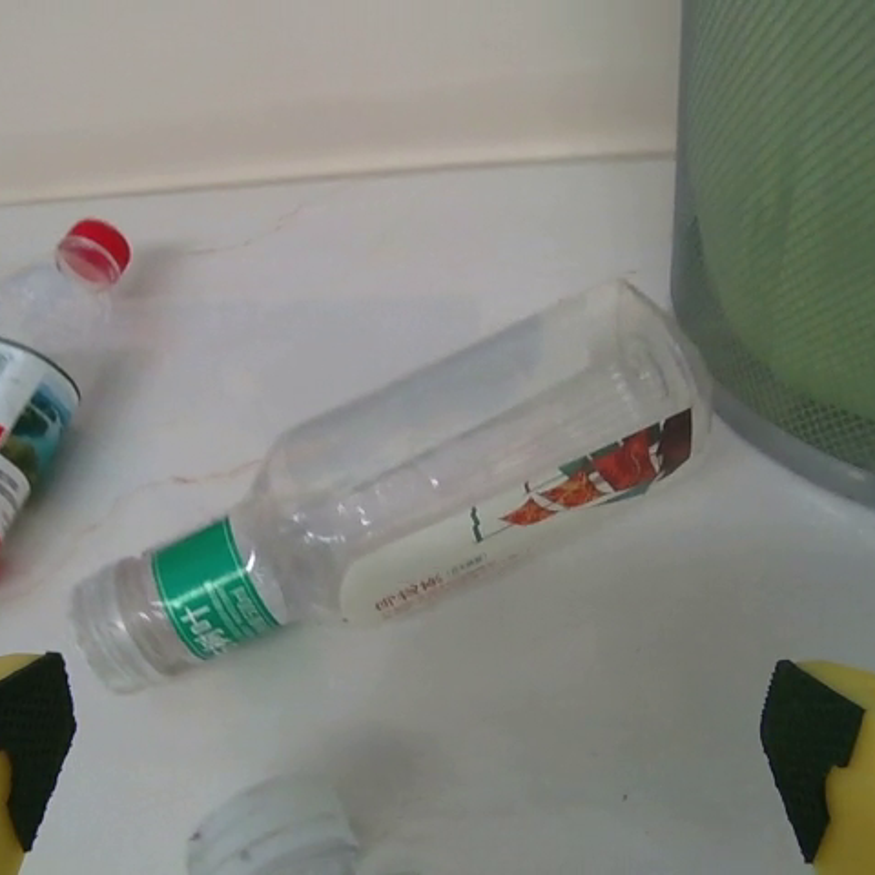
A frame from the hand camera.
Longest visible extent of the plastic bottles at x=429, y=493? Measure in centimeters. 20.2 cm
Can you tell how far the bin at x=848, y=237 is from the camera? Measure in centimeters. 18.3 cm
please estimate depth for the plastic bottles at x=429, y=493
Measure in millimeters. 204 mm
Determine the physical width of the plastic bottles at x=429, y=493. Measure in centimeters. 6.6 cm
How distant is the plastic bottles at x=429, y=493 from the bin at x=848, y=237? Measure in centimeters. 12.9 cm
